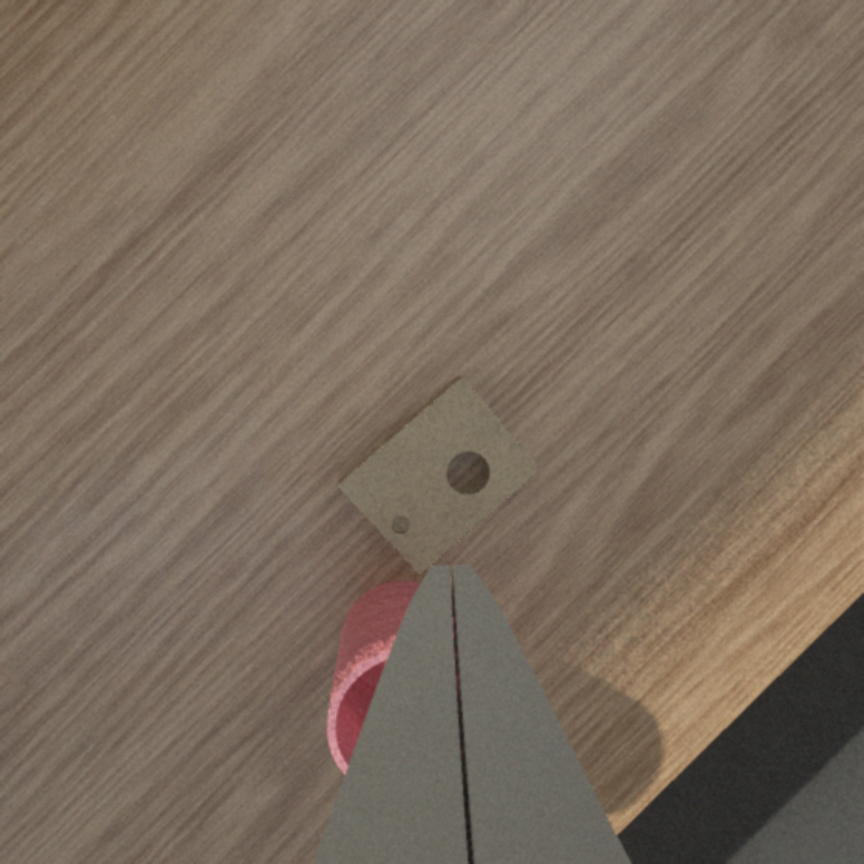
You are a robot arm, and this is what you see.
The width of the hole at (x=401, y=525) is 0.4 inches.
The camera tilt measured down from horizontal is 80°.
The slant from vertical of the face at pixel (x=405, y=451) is 90°.
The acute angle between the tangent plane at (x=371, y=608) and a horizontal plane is 88°.
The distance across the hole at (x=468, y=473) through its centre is 1.0 inches.
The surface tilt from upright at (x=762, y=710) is 0°.
